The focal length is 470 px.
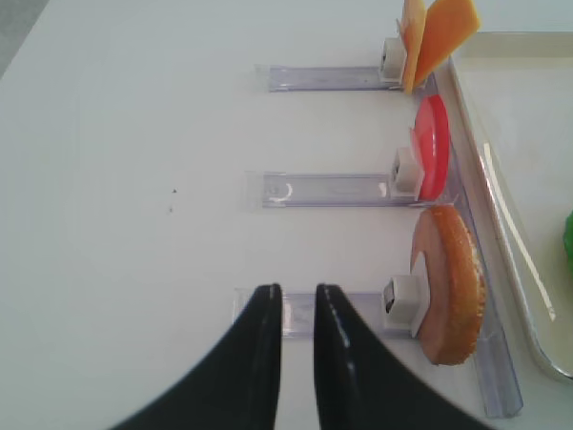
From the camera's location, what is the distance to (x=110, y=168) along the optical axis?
15.92 inches

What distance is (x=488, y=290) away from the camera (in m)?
0.30

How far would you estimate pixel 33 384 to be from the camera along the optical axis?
30.6cm

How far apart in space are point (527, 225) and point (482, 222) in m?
0.03

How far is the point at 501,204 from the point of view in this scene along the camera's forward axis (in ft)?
1.11

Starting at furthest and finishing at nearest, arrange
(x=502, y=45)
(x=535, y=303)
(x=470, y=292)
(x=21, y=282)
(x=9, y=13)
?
(x=9, y=13) > (x=502, y=45) > (x=21, y=282) > (x=535, y=303) > (x=470, y=292)

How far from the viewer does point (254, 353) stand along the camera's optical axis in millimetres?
84

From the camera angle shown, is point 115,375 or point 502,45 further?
point 502,45

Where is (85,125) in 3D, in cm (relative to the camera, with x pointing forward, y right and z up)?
(43.8, -18.7, 8.4)

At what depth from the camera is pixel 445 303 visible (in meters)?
0.23

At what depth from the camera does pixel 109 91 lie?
0.46 m

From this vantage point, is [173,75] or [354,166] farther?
[173,75]

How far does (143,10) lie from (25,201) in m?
0.28

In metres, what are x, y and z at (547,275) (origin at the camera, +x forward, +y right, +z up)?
(0.306, 0.170, -0.039)

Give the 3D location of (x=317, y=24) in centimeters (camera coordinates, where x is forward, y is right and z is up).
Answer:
(50.8, 3.5, 21.0)

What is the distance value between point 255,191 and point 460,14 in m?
0.20

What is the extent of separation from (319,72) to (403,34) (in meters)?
0.09

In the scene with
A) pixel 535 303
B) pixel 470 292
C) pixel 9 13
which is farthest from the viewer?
pixel 9 13

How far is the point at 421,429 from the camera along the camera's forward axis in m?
0.06

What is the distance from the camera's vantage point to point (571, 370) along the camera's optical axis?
266mm

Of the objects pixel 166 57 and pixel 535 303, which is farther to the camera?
pixel 166 57

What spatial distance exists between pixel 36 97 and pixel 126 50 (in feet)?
0.34

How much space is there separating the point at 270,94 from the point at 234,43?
9.6cm
